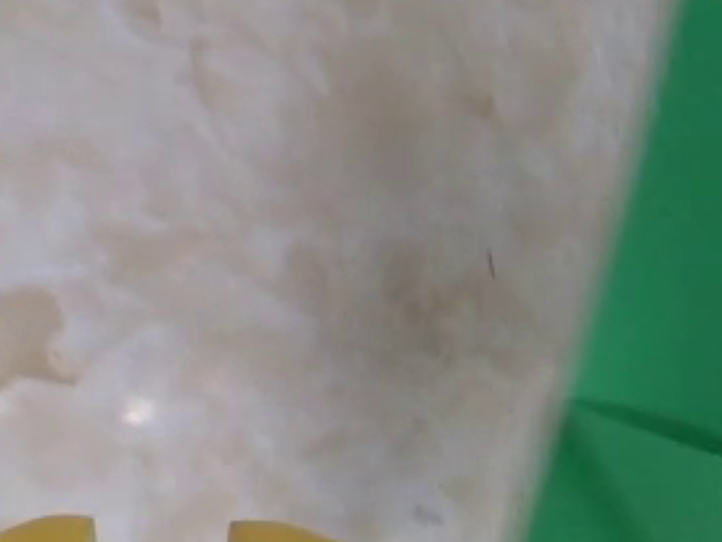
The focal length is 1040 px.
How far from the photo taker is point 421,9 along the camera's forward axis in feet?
1.27

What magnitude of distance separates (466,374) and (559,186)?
97mm

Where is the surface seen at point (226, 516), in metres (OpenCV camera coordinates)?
(-0.039, 0.070, 0.302)

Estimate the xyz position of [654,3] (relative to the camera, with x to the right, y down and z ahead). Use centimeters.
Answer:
(13.3, -12.4, 50.5)

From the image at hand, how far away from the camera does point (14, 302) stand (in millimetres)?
261

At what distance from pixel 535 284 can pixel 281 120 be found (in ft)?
0.43

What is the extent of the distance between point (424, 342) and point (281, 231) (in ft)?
0.23

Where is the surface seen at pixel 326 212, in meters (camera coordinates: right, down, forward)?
(-0.012, -0.019, 0.343)

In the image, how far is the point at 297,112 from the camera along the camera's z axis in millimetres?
339

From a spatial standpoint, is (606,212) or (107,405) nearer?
(107,405)

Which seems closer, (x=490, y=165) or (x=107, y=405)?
(x=107, y=405)

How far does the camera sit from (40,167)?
270mm

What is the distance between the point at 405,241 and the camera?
36.7 centimetres

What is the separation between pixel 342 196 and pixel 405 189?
3.1 centimetres

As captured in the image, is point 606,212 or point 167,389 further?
point 606,212

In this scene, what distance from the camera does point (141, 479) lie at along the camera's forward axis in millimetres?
283

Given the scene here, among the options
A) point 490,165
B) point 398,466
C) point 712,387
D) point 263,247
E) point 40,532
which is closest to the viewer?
point 40,532

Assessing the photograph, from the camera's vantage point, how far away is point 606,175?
45.8 centimetres

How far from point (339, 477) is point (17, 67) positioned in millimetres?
160

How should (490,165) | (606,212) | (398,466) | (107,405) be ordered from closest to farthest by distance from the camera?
(107,405)
(398,466)
(490,165)
(606,212)

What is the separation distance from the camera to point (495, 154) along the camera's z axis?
1.339 ft

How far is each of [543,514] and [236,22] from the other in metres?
0.17

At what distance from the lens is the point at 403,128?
1.226 feet
